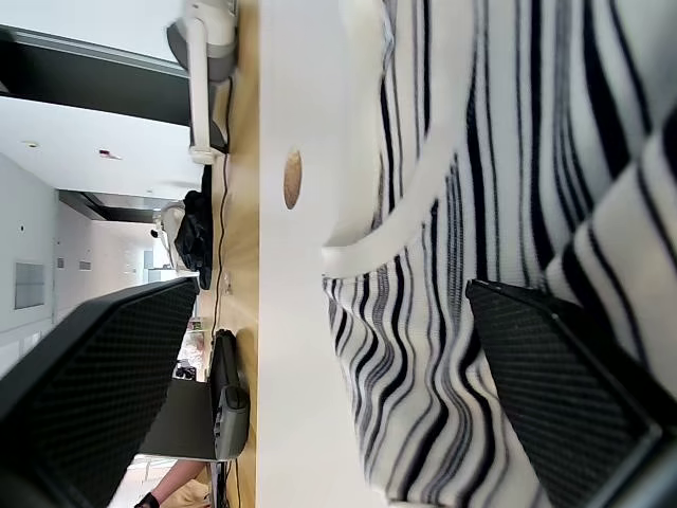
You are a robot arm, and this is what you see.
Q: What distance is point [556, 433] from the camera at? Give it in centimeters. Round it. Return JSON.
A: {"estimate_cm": 6}
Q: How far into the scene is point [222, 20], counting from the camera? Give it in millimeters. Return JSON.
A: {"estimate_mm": 492}
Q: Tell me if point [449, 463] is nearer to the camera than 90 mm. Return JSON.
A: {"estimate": false}
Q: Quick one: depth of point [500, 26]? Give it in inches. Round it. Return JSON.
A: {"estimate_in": 4}
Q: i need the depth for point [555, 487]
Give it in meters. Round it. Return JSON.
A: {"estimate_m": 0.06}
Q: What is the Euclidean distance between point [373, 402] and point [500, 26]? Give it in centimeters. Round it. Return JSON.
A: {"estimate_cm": 15}
